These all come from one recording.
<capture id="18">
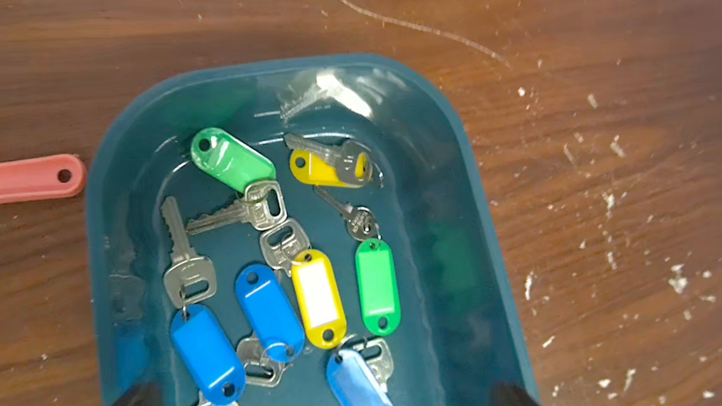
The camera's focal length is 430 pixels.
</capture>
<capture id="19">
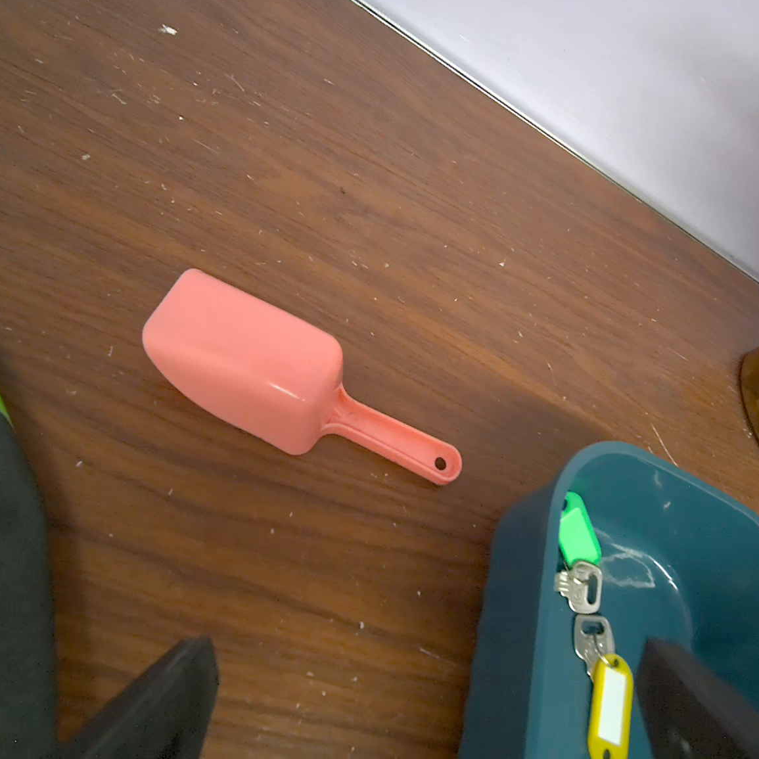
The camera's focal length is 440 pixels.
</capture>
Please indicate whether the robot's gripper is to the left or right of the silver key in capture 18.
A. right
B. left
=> A
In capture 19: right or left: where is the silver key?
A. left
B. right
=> B
